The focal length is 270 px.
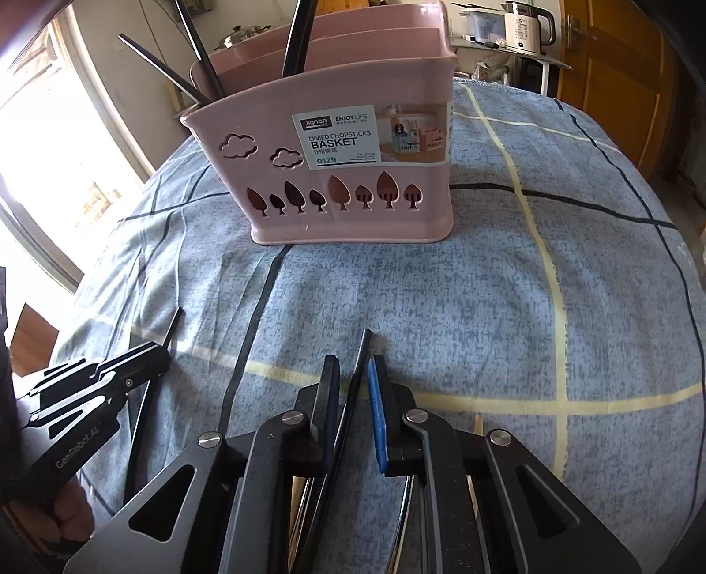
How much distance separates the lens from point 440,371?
11.9cm

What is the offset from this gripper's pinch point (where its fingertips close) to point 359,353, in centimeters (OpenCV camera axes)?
(0.3, -0.9, 0.2)

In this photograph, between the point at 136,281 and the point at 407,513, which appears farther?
the point at 136,281

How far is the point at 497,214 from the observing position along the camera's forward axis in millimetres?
160

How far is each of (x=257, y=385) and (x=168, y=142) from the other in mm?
1532

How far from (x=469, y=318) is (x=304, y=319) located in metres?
0.088

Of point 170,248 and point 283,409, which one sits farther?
point 170,248

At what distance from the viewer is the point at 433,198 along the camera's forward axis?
0.461ft

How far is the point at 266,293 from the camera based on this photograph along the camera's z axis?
0.163 meters

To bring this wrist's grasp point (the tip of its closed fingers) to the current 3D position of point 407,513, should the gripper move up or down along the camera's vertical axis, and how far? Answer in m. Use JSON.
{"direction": "down", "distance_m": 0.057}

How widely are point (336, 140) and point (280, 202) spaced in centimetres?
6.1

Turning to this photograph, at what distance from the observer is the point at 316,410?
0.085m

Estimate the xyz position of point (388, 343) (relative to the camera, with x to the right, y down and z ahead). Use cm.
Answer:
(1.8, 2.3, 13.2)

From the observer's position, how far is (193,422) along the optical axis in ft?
0.416

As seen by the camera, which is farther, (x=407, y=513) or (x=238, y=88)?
(x=238, y=88)

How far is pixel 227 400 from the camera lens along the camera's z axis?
0.431 ft

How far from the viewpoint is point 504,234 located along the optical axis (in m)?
0.150

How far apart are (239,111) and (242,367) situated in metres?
0.137

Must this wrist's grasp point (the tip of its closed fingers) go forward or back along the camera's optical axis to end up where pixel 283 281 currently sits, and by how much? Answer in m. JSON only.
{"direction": "forward", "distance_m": 0.036}

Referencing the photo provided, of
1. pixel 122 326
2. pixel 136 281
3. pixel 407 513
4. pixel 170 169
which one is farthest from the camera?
pixel 170 169

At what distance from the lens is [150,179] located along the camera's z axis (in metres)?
0.363

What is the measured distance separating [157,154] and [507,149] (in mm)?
1502

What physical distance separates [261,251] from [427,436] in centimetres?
16.1

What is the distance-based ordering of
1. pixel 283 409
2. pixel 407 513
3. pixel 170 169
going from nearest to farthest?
pixel 407 513
pixel 283 409
pixel 170 169

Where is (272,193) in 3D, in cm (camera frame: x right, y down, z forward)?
(-4.9, -6.4, 15.5)

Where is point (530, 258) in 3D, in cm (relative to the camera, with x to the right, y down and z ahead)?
(10.8, -2.3, 13.7)

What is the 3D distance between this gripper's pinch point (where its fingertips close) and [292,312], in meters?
0.049
